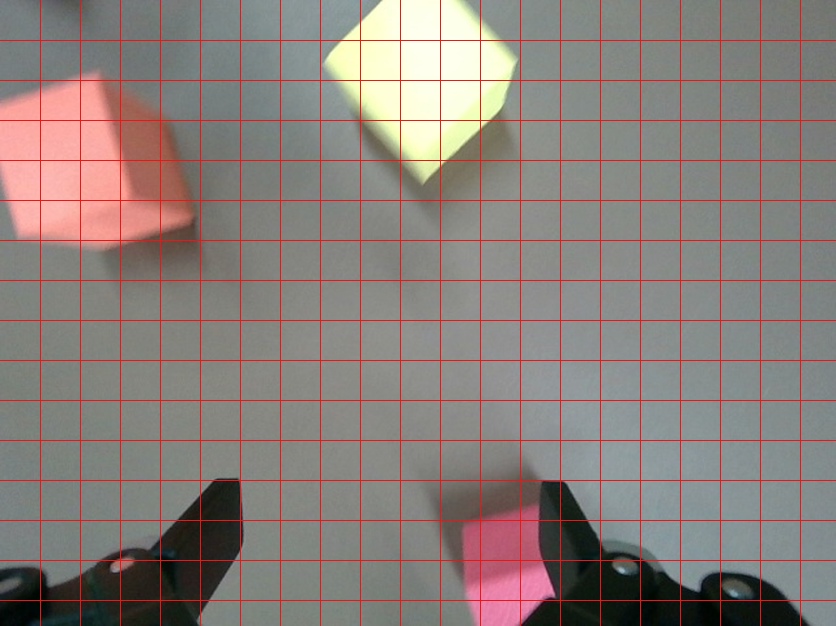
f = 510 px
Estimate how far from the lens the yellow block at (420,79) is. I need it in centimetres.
22.5 cm

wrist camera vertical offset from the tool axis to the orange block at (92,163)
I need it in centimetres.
up 12.9 cm

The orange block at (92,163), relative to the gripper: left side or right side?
left

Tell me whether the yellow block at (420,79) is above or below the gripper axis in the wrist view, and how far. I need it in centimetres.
up 16.3 cm

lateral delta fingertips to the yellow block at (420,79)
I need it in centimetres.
right 1.0 cm

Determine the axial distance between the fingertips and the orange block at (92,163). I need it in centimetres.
8.4 cm

